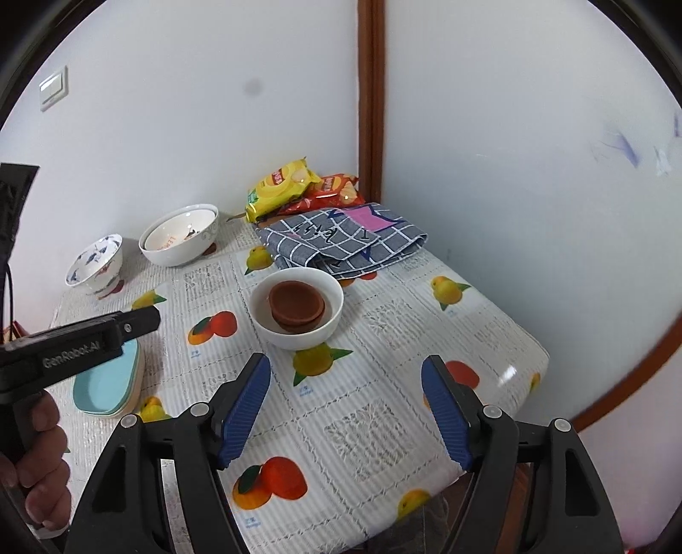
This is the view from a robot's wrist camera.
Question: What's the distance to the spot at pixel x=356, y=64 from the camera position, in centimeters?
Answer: That's 51.8 cm.

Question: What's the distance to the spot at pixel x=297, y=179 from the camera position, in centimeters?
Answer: That's 52.7 cm.

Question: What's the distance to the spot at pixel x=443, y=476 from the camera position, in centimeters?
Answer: That's 21.7 cm.

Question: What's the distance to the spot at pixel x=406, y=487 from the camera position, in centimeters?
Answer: That's 21.1 cm.

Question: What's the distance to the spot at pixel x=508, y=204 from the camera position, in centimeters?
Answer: That's 41.5 cm.

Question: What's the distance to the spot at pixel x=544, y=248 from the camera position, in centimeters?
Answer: That's 37.6 cm.

